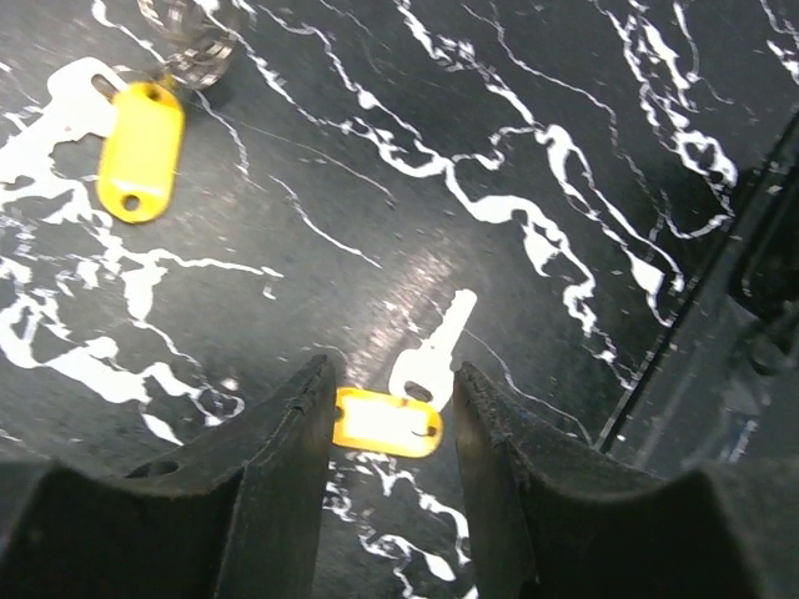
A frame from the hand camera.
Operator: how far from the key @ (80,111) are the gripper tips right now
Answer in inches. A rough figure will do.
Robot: 5 inches.
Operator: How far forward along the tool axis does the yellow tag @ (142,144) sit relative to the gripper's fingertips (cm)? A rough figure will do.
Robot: 8 centimeters.
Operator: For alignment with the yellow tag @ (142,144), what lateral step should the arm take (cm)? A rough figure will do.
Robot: Left by 9 centimeters.
